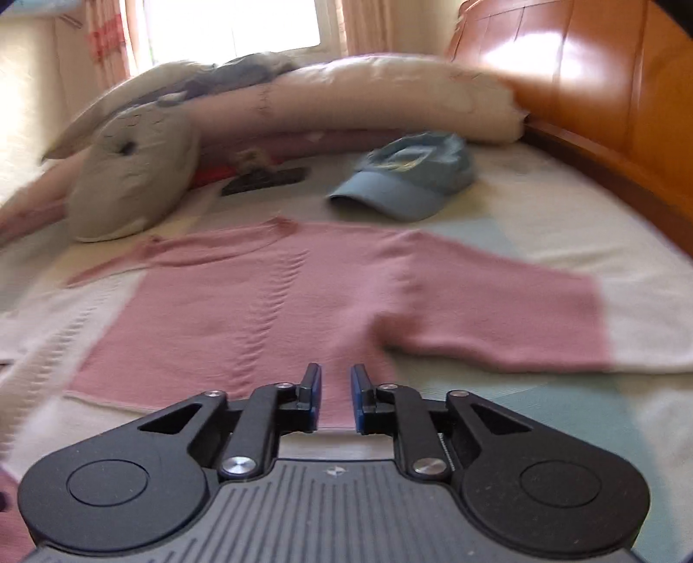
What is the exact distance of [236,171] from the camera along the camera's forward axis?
0.44m

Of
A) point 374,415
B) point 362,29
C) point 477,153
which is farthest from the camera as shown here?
point 362,29

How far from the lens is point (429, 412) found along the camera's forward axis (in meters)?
0.08

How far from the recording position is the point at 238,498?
46mm

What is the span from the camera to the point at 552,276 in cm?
19.3

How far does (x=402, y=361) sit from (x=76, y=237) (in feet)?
1.59

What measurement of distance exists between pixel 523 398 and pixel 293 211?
0.27 m

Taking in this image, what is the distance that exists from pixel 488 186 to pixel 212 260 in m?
0.30

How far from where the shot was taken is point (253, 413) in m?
0.08

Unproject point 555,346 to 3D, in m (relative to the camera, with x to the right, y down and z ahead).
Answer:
(0.126, 0.028, 0.152)

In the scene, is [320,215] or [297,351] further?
[320,215]

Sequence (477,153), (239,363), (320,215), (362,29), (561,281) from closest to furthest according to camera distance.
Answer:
(239,363) < (561,281) < (320,215) < (477,153) < (362,29)

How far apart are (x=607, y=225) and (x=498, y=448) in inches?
12.81

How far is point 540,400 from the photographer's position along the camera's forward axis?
0.442ft

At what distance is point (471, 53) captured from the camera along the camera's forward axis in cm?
54.8

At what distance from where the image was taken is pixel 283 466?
0.06 metres

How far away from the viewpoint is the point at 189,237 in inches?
11.22

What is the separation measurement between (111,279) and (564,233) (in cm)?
43.5

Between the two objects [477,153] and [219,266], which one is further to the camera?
[477,153]

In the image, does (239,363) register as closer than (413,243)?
Yes

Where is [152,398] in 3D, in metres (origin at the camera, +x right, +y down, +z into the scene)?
(-0.099, 0.055, 0.149)

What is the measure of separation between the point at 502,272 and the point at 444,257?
4.4 cm

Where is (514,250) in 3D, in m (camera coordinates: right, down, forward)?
(0.142, -0.038, 0.226)
